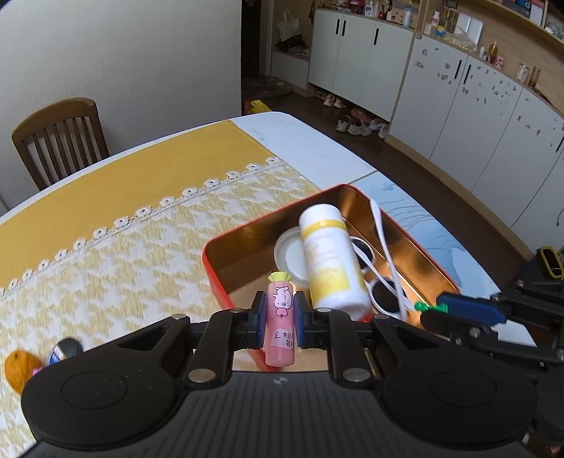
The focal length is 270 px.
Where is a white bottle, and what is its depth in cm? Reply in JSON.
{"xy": [335, 279], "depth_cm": 19.3}
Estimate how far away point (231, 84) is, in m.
1.12
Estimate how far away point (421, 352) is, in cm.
6.4
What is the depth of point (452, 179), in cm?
158.2
